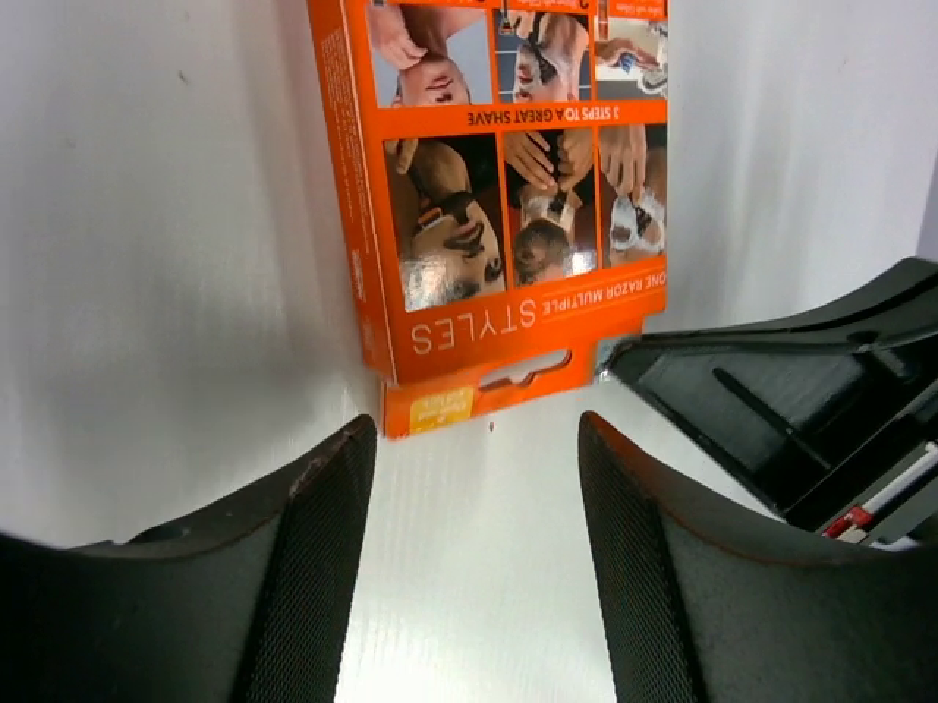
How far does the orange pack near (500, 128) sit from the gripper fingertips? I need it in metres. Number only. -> 0.076
